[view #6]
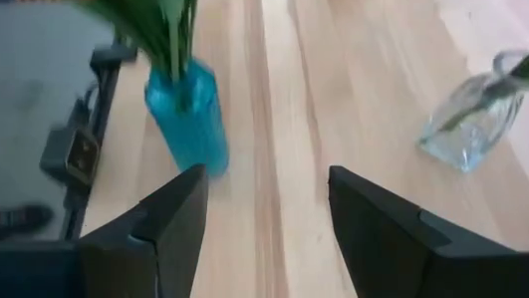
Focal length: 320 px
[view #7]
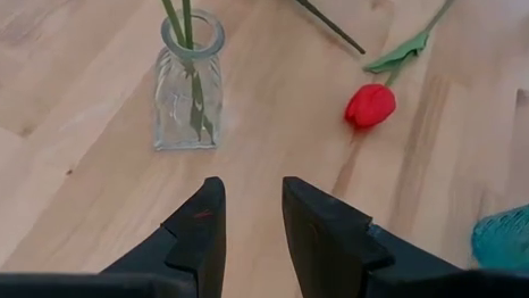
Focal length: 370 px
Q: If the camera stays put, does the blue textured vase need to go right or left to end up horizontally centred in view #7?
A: Left
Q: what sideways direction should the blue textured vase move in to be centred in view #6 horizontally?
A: Right
